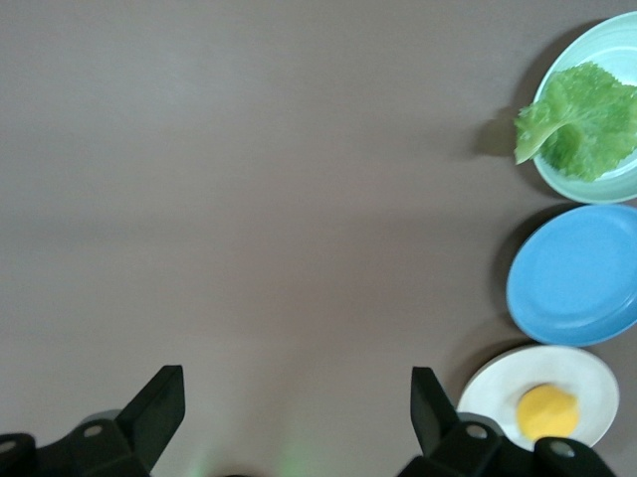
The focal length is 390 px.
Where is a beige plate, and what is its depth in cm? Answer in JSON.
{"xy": [497, 390], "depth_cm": 56.3}
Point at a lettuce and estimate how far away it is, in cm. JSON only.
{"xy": [587, 118], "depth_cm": 42.1}
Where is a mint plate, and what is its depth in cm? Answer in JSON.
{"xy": [608, 41], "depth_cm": 41.3}
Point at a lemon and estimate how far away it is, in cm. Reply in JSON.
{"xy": [547, 412], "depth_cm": 53.8}
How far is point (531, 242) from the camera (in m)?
0.480
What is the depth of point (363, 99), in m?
0.443
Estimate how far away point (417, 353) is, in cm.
55.7
